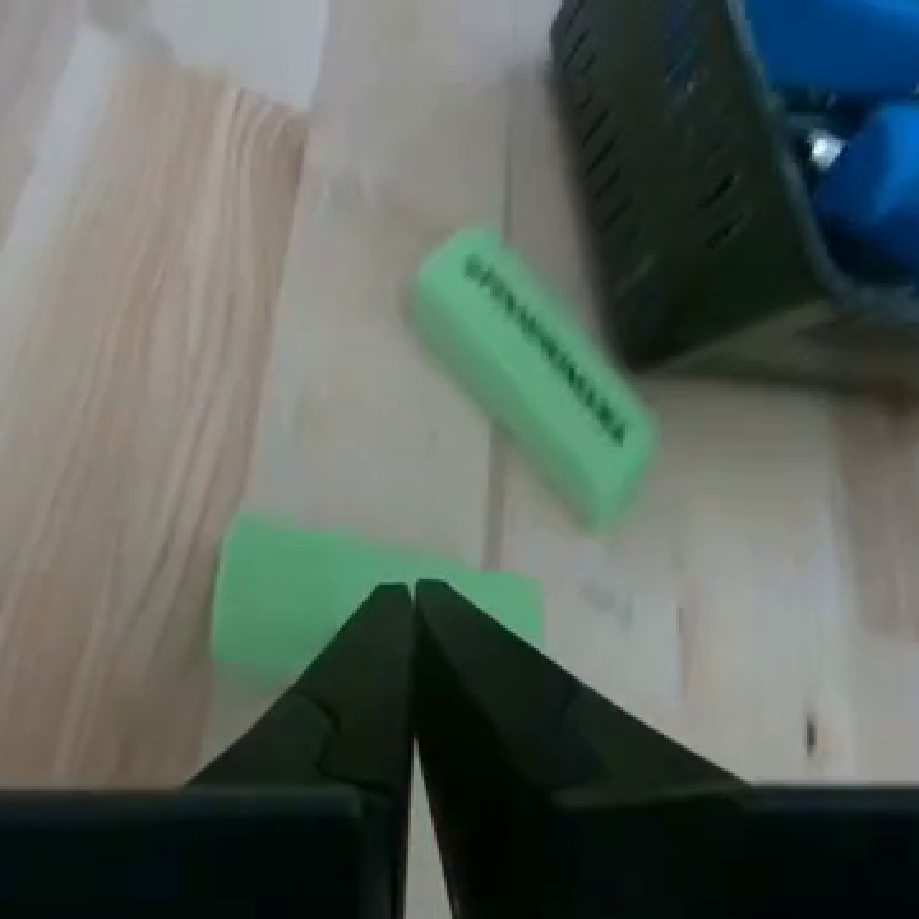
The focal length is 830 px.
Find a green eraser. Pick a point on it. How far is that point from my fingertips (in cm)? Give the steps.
Where the fingertips would meet: pixel (419, 612), depth ≈ 11.0 cm
Green eraser: pixel (499, 330), depth ≈ 14.8 cm
Ahead = object depth - fingertip depth = 14.8 - 11.0 = 3.8 cm
Right of the fingertips ≈ 1.8 cm
Down from the fingertips ≈ -4.4 cm
Total distance = √(ahead² + right² + down²) = √(3.8² + 1.8² + (-4.4)²) = 6.1 cm
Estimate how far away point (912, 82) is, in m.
0.17
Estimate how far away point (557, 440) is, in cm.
14.6
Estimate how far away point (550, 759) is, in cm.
6.2
